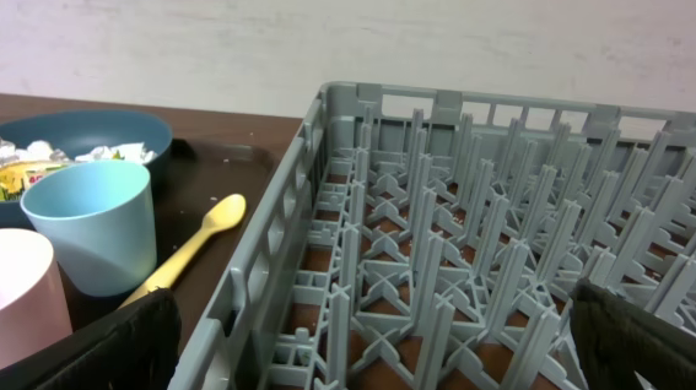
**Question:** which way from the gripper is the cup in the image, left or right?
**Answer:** left

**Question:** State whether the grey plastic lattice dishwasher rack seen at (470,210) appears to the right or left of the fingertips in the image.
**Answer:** right

